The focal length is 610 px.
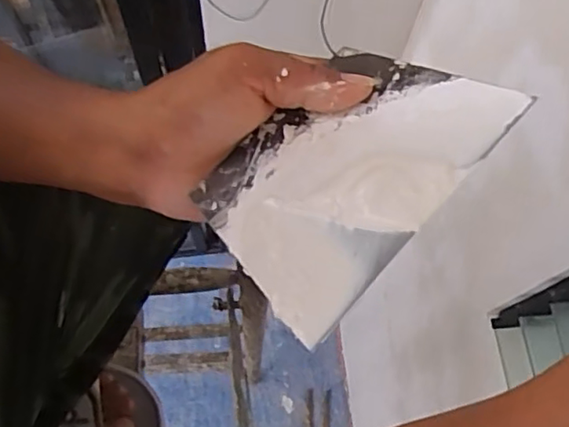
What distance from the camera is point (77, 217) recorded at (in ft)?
1.277

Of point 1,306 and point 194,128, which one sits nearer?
point 194,128

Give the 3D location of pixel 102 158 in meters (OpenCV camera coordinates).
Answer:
(-0.086, -0.026, 0.288)

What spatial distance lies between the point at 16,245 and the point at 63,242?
3.0 centimetres

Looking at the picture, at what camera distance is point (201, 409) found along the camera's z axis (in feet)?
8.376

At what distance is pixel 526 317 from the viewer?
2.666 feet

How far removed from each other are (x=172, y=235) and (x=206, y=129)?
169 millimetres

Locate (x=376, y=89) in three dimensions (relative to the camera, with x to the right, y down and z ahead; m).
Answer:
(0.044, -0.059, 0.290)

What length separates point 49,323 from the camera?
1.351 ft

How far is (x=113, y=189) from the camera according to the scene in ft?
0.963

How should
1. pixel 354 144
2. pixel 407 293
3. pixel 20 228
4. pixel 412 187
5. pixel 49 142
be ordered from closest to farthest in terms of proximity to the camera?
1. pixel 412 187
2. pixel 354 144
3. pixel 49 142
4. pixel 20 228
5. pixel 407 293

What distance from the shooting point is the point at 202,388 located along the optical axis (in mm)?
2561

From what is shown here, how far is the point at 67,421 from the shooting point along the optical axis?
63.4cm

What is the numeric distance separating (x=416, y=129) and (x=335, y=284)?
82 millimetres

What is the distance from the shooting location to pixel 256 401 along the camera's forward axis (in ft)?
8.512

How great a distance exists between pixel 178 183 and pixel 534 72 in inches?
22.40

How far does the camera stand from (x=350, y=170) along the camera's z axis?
0.859 feet

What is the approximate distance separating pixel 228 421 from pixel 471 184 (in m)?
1.968

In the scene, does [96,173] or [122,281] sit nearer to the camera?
[96,173]

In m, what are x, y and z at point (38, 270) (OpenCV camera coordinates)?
(-0.161, 0.037, 0.396)

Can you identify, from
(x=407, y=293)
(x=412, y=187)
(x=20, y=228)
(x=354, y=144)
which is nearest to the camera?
(x=412, y=187)

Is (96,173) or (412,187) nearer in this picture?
(412,187)

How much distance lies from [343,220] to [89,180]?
0.130m
